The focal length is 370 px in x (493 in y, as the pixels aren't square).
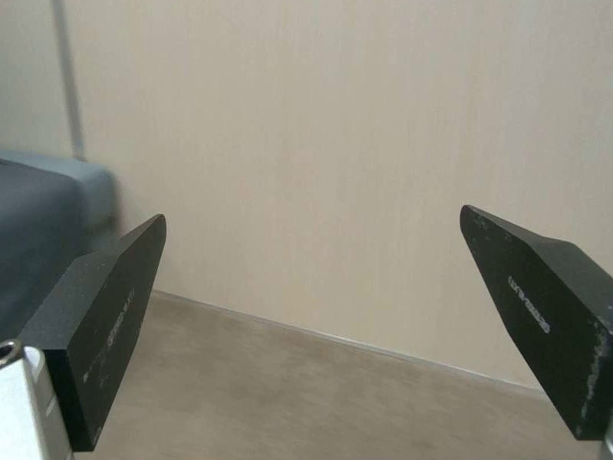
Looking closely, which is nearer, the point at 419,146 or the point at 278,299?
the point at 419,146

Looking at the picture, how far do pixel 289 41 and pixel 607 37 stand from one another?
0.50 m

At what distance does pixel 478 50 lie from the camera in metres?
0.63

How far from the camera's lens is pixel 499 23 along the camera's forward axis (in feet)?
1.97

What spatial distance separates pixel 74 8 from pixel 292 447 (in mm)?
880

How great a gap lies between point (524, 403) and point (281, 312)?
57.6 centimetres

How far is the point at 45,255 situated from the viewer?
2.750 ft

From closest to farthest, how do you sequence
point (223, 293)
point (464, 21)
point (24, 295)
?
point (464, 21) → point (24, 295) → point (223, 293)

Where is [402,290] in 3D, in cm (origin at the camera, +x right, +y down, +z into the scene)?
(21.9, 10.5, 88.0)

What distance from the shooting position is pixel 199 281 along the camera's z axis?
1.07m

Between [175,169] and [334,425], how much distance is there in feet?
1.95

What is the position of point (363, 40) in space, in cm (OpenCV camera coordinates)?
(10.1, -25.7, 67.3)

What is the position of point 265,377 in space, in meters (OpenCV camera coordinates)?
(-0.094, 0.253, 0.856)

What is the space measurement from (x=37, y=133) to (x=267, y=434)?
928 mm

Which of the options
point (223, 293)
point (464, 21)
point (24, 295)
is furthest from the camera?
point (223, 293)

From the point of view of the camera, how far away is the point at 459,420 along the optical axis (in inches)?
31.08

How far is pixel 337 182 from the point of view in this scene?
814 millimetres

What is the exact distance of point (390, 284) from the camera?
2.892 feet

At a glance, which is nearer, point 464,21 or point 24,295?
point 464,21

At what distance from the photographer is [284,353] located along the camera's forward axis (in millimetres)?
925

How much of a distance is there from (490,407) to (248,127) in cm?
69.2

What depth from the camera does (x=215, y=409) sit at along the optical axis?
2.541 feet
